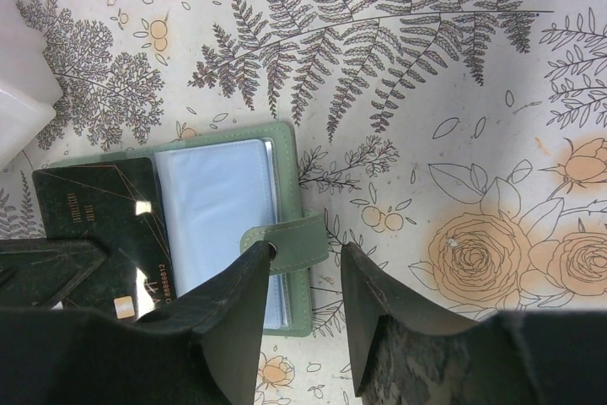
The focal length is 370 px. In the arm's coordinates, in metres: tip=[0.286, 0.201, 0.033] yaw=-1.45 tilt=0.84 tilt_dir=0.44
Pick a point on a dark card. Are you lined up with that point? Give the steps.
Dark card: pixel (100, 204)
Where the gripper would land if lowered straight down: (314, 245)
Error right in the image ~ -0.113 m
Error up in the image ~ 0.017 m
Image right, in the arm's axes = (cos(yaw), sin(yaw)) = (cos(-1.45), sin(-1.45)) = (0.121, -0.993)
Image up, in the arm's axes = (-sin(yaw), cos(yaw)) = (0.993, 0.121)
Move = error right * image right + error up * image up = -0.113 * (0.121, -0.993) + 0.017 * (0.993, 0.121) = (0.003, 0.114) m
Target = tip + move = (0.286, 0.201) + (0.003, 0.114) = (0.289, 0.315) m
Distance to move = sqrt(0.003**2 + 0.114**2) = 0.114 m
Lined up (within 0.02 m)? 0.114 >= 0.02, so no
